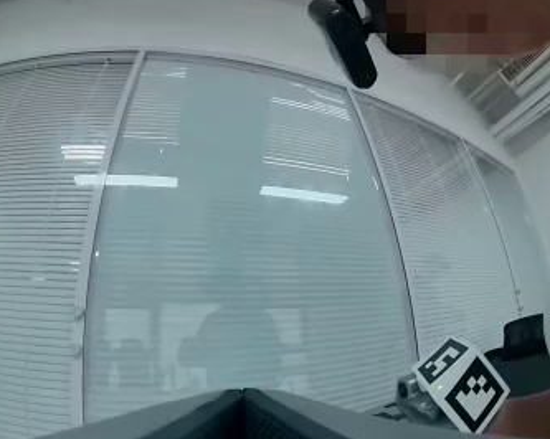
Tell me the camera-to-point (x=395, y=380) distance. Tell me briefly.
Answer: Point (x=395, y=380) has a depth from the camera of 27.9 inches.
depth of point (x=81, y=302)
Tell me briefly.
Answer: Relative to the camera, point (x=81, y=302) sits at a depth of 20.2 inches.
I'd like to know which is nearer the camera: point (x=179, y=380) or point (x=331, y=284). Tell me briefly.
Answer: Point (x=179, y=380) and point (x=331, y=284) differ in depth, and the closer of them is point (x=179, y=380).
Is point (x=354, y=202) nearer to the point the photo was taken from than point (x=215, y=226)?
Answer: Nope
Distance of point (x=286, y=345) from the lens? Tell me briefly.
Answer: From the viewpoint of this photo, point (x=286, y=345) is 25.7 inches away.
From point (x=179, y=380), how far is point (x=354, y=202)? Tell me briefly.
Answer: The distance of point (x=179, y=380) from point (x=354, y=202) is about 34.4 inches.
